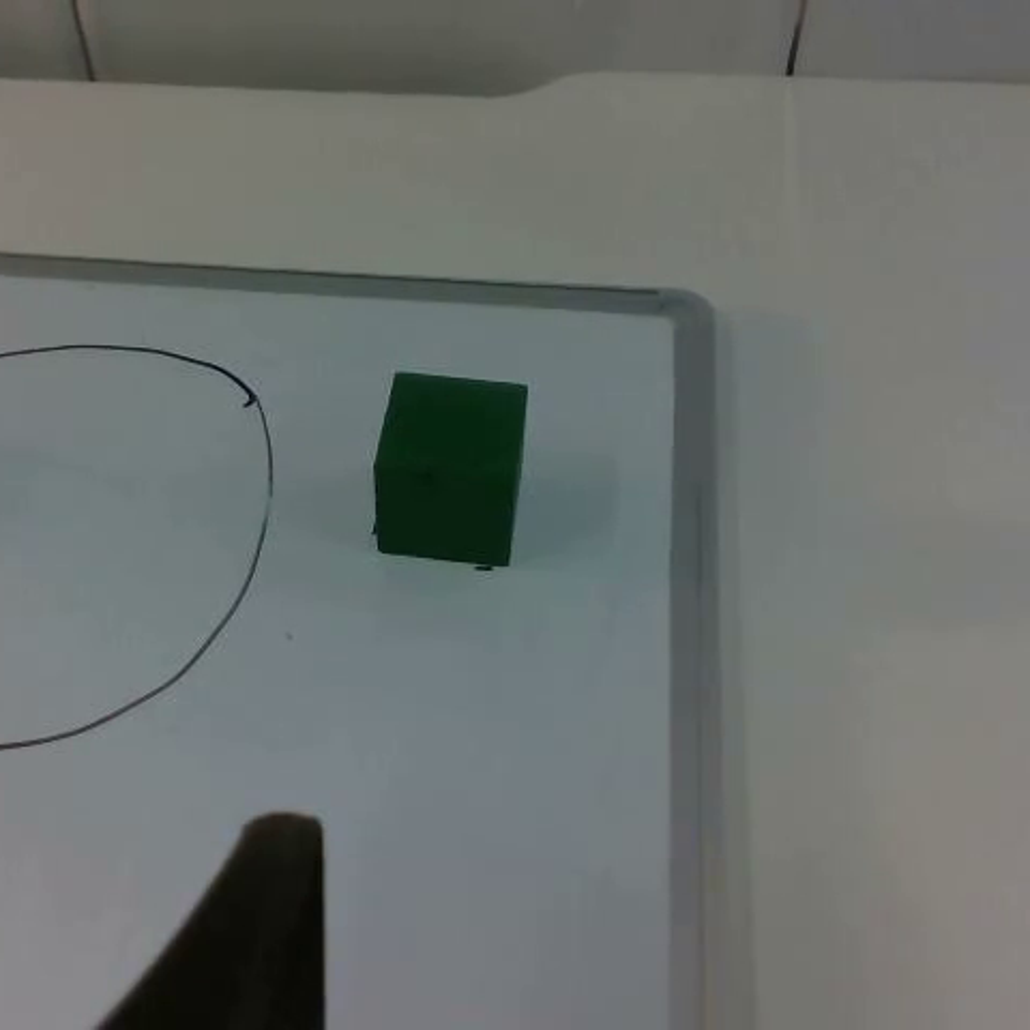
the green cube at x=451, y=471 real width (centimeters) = 5.0
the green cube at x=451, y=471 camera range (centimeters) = 44.5
